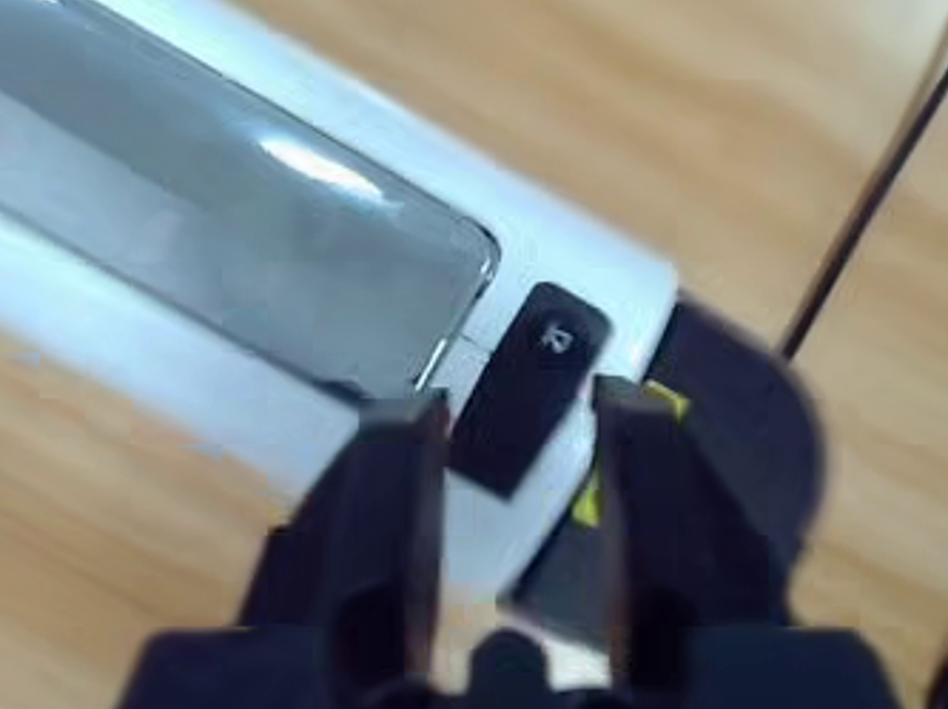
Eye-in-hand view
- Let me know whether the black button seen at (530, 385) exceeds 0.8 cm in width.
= Yes
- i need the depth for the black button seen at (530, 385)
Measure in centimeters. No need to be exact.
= 18
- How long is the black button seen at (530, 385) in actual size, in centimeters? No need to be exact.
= 5
